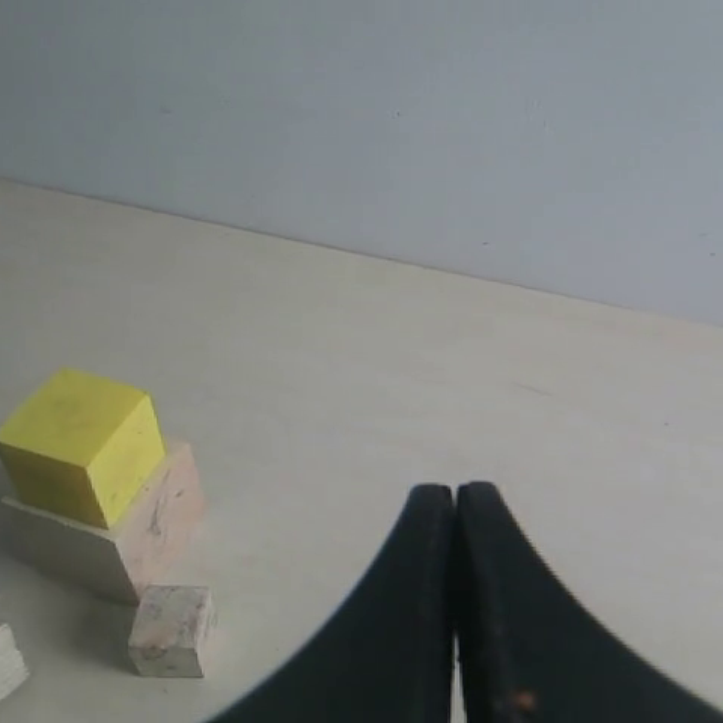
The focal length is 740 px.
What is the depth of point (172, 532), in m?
0.502
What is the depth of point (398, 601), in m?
0.081
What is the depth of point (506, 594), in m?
0.083
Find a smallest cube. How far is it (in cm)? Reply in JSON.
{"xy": [173, 624], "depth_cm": 44.0}
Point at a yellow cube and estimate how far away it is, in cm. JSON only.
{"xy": [80, 445], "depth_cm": 40.9}
